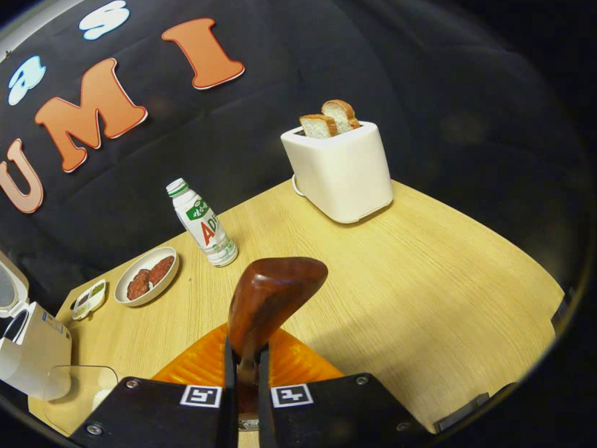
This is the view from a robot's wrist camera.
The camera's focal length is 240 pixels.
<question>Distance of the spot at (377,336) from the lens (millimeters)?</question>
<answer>206 mm</answer>
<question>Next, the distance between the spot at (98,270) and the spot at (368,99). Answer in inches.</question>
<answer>47.3 in</answer>
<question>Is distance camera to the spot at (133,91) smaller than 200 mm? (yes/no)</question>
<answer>no</answer>
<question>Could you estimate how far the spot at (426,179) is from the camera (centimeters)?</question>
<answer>75.6 cm</answer>
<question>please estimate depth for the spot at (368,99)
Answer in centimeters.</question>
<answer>63.7 cm</answer>
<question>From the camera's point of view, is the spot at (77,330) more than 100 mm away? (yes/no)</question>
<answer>yes</answer>
